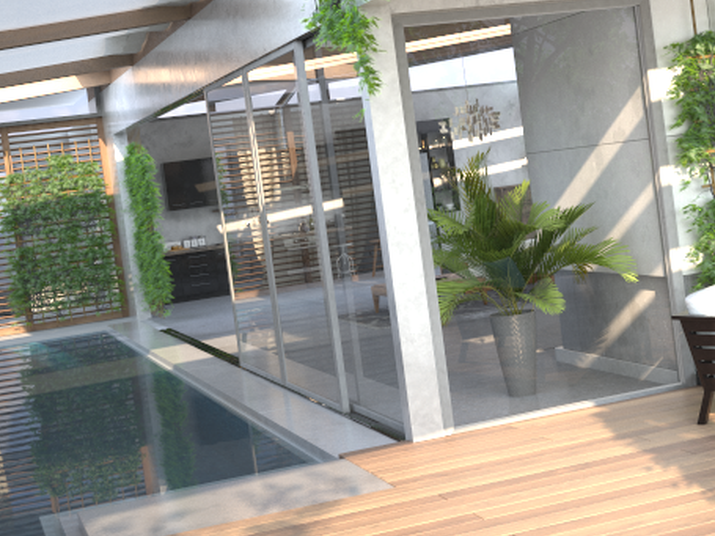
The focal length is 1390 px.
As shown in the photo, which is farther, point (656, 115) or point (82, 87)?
point (82, 87)

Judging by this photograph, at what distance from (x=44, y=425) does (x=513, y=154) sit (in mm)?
5286

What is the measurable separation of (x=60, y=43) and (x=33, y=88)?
5.38 m

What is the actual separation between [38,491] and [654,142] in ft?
15.2

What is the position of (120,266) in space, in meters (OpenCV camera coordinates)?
(-3.61, -0.03, 21.62)

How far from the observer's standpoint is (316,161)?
10.1 metres

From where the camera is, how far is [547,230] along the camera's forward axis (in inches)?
353

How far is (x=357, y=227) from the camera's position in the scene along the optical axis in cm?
953

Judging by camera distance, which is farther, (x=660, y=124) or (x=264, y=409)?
(x=264, y=409)

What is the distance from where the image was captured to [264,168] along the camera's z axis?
11.6 metres

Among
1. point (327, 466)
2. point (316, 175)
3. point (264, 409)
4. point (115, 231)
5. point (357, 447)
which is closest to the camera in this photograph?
point (327, 466)

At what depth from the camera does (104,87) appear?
822 inches

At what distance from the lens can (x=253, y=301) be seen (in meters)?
12.7

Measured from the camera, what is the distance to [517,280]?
8917mm

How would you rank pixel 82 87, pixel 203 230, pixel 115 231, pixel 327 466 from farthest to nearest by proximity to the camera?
pixel 203 230
pixel 115 231
pixel 82 87
pixel 327 466

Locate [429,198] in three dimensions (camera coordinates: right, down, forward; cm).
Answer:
(46, -44, 874)

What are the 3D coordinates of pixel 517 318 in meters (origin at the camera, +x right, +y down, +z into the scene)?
(1.03, 0.32, 8.93)

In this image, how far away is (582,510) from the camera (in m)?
6.53

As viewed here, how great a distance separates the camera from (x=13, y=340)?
20.3m

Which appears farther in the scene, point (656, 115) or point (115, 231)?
point (115, 231)

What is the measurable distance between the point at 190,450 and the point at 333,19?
3.34 meters

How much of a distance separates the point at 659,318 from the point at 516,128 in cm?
162

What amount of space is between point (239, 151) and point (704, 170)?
186 inches
